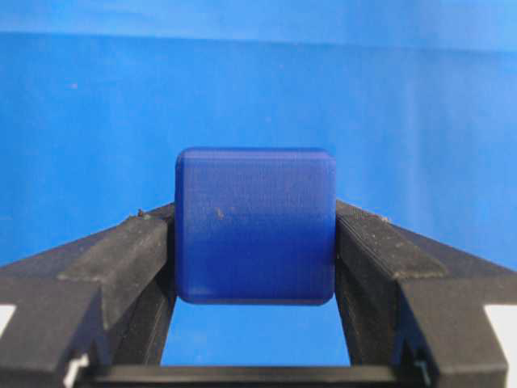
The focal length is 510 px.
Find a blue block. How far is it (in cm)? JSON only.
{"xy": [255, 218], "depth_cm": 13.5}
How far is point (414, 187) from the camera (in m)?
0.376
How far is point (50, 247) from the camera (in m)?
0.365
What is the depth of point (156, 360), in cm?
13.5
